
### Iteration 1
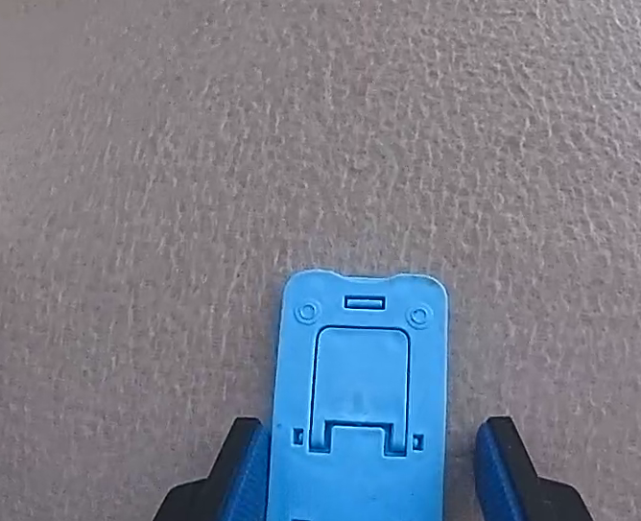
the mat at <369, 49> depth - 15.1 cm.
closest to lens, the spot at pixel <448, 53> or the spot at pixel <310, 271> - The spot at pixel <310, 271>.

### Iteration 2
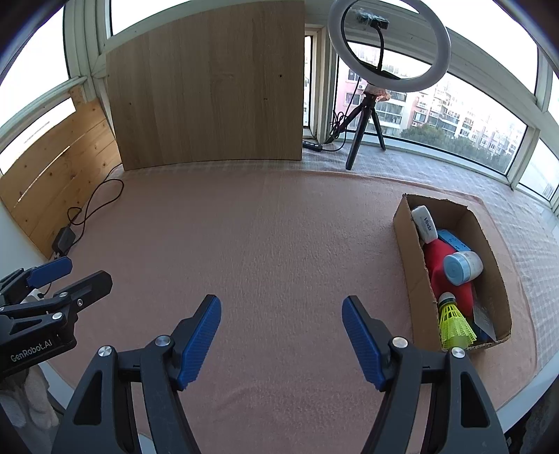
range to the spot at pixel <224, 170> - 46.2 cm.
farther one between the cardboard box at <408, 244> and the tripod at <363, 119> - The tripod.
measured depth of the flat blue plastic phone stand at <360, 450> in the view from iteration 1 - 11.4 cm.
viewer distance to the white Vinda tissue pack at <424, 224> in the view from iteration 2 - 25.6 cm.
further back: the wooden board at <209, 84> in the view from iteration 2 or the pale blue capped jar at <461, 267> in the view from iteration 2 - The wooden board.
